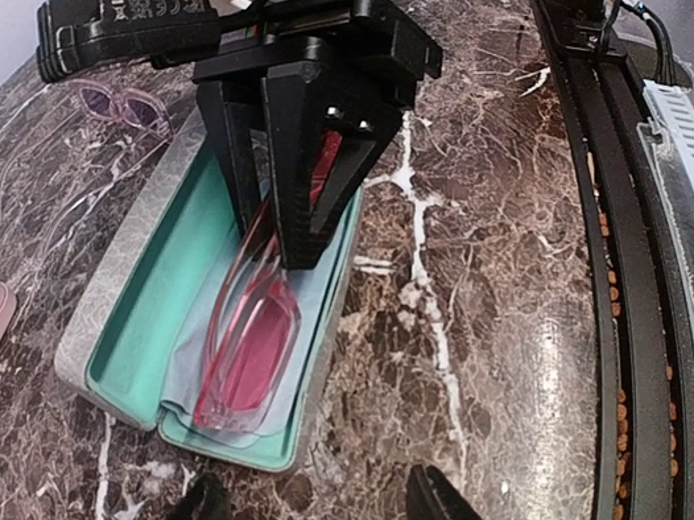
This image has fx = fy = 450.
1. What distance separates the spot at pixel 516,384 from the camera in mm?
It's 193 millimeters away.
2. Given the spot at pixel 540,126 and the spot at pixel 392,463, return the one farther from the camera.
The spot at pixel 540,126 is the farther one.
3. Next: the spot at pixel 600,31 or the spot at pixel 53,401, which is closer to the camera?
The spot at pixel 53,401 sits closer.
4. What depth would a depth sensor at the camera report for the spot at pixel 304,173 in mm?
Approximately 160 millimeters.
